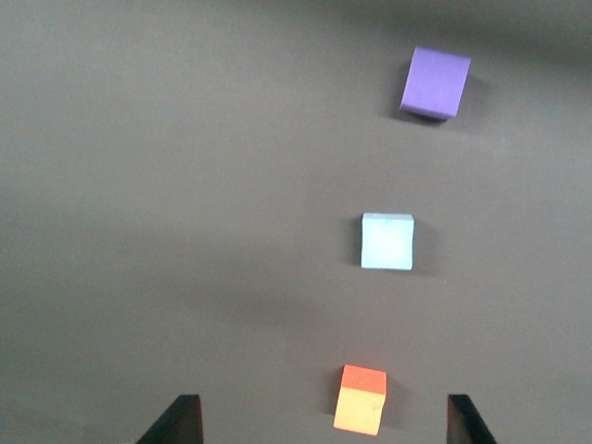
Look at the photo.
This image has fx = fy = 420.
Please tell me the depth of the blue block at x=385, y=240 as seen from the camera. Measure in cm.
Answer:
It's about 49.6 cm away.
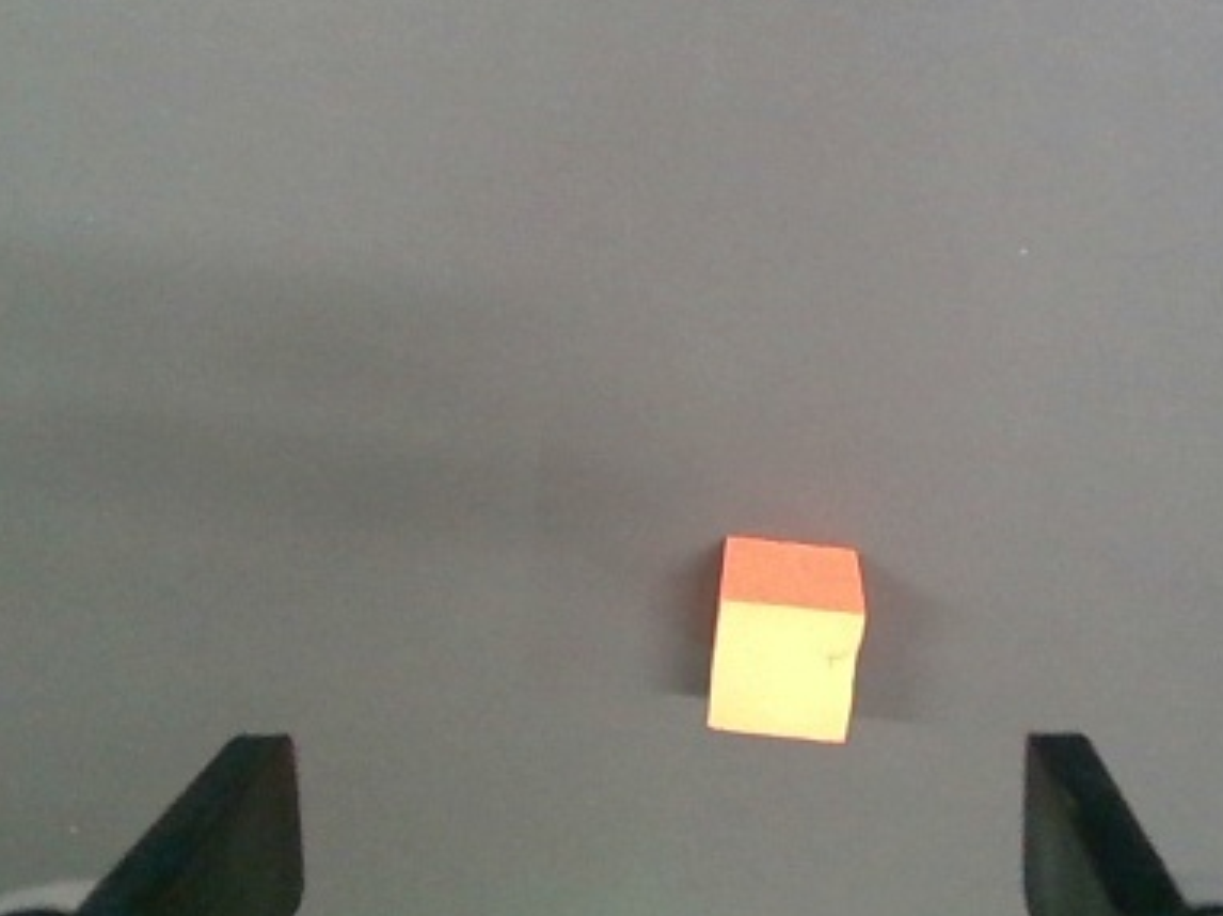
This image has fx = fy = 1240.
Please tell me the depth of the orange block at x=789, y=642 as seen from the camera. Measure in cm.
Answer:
It's about 51.6 cm away.
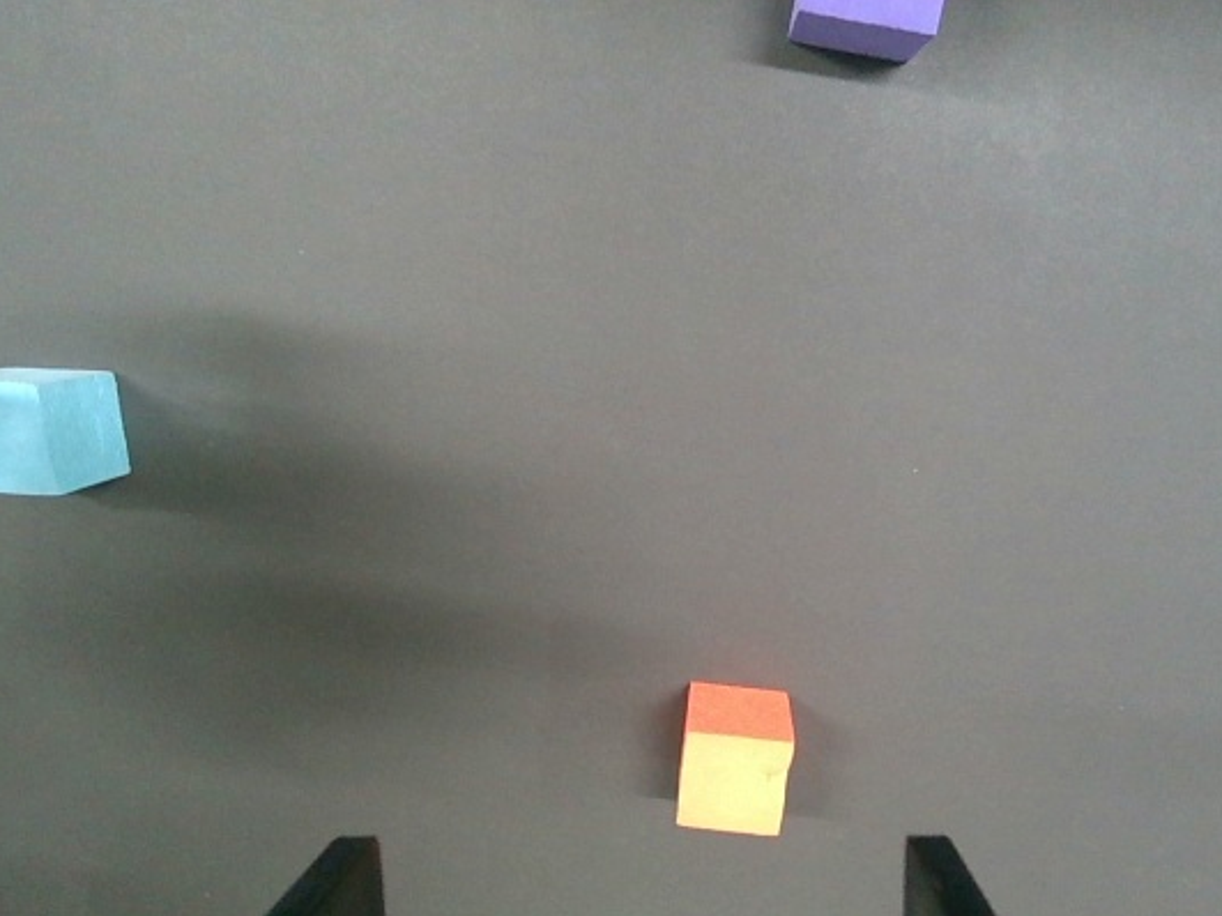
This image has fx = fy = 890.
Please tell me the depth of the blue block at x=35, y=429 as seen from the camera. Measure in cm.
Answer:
It's about 45.2 cm away.
